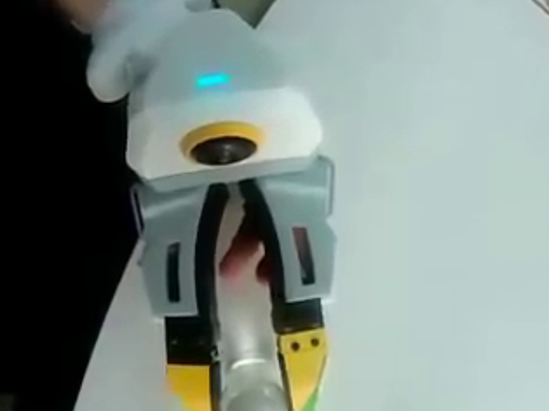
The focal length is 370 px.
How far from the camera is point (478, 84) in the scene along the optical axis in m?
0.274

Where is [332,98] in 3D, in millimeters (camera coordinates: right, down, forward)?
(41, -78, 259)

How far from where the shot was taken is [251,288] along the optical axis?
225 mm

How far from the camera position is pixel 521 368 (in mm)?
222

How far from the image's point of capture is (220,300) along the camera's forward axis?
0.730ft

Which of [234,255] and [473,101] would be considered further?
[473,101]

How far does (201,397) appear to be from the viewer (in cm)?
14.6

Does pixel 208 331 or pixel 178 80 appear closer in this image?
pixel 178 80

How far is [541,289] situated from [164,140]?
291mm

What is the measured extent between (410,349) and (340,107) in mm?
174

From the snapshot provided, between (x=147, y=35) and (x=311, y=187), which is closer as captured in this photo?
(x=147, y=35)

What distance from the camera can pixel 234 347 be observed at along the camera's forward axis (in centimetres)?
21.7

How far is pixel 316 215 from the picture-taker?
0.165 meters

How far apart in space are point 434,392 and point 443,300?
6.6 cm

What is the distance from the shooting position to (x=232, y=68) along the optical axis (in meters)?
0.104

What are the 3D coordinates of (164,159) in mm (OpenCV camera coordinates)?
(-38, -17, 127)

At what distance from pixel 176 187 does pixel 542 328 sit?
11.35 inches

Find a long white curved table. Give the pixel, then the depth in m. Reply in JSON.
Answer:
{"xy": [530, 239], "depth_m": 0.246}
